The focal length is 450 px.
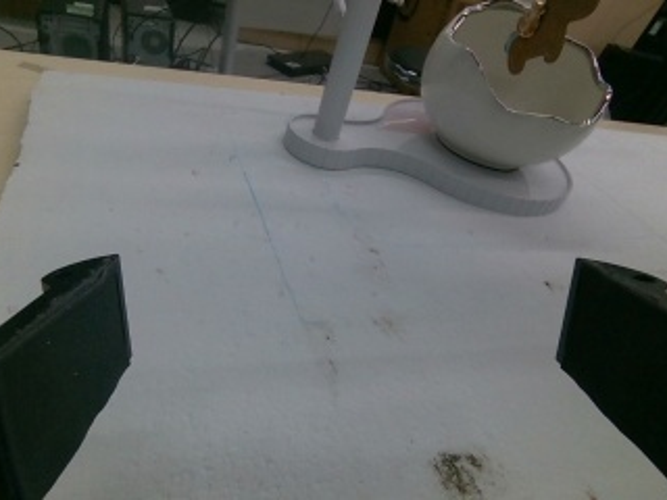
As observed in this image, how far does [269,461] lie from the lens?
0.160m

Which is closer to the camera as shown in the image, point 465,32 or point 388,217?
point 388,217

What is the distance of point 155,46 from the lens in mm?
1457

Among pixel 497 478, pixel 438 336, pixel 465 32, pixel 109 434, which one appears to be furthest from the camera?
pixel 465 32

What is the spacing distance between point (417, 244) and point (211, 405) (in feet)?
0.543

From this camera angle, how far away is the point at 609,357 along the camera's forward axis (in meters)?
0.083

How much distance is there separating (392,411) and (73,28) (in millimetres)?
1439

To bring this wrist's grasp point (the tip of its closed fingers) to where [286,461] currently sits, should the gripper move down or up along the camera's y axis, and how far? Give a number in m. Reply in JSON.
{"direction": "down", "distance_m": 0.069}

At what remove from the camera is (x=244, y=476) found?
153mm

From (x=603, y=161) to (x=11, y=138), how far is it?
543mm

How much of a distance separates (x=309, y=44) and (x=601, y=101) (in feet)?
7.538

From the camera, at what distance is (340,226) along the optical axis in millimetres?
278

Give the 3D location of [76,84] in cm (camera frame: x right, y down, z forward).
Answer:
(-19.3, -12.4, 32.3)

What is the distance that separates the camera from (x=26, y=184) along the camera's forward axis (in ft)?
0.752

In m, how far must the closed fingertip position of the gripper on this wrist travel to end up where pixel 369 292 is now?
0.129

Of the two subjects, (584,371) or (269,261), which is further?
(269,261)

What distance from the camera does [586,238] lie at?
1.161ft

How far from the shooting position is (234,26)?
1669 millimetres

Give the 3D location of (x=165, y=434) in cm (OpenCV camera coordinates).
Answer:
(-6.0, 6.5, 15.6)

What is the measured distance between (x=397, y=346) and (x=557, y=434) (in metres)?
0.078

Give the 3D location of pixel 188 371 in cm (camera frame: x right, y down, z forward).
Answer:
(-5.8, 4.9, 17.6)

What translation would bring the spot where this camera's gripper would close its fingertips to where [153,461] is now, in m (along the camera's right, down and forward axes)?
(-0.061, 0.064, 0.034)

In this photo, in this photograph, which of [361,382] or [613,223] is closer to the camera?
[361,382]

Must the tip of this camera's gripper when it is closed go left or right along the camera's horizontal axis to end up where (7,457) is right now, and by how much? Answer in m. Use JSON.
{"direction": "left", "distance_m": 0.041}

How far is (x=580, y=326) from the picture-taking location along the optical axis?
9.0 cm

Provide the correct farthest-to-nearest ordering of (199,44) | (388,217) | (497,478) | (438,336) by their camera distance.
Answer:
(199,44), (388,217), (438,336), (497,478)

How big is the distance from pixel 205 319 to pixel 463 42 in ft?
0.991
